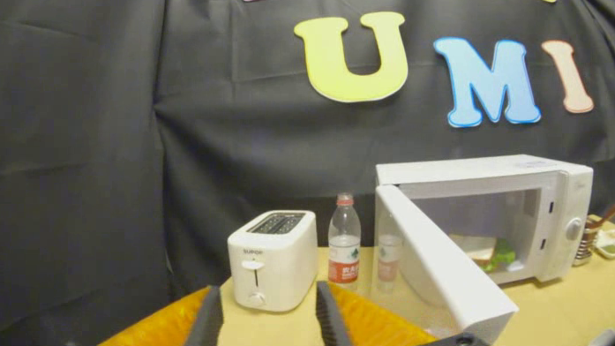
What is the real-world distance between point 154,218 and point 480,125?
3.590 ft

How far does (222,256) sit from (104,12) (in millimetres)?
1026

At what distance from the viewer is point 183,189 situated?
2.841 feet

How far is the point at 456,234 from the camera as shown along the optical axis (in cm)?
45.7

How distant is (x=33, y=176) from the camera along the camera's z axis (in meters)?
0.416

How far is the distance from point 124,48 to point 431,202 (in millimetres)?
976

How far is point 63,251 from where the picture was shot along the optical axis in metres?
0.472

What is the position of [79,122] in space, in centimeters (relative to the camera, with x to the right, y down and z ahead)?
(-59.1, -14.5, 55.0)

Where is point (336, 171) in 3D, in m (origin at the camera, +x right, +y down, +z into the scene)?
(0.086, -0.004, 0.826)

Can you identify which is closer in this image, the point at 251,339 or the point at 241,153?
the point at 251,339

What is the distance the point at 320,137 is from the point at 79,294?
851 millimetres

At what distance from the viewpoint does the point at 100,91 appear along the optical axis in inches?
24.11

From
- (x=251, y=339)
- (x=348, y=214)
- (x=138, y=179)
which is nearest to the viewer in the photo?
(x=251, y=339)

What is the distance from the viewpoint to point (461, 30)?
28.98 inches

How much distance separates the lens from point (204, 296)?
0.131 metres

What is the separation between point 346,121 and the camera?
81.0 centimetres

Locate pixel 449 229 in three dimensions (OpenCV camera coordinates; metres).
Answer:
(0.257, 0.117, 0.452)

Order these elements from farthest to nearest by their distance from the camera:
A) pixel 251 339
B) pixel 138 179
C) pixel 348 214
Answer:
pixel 138 179 > pixel 348 214 > pixel 251 339

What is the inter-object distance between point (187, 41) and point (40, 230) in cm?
84.1

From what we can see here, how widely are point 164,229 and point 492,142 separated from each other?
1.163 m

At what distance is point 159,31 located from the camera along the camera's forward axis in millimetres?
839

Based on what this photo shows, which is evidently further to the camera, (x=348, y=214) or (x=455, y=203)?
(x=348, y=214)

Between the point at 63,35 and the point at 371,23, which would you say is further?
the point at 371,23
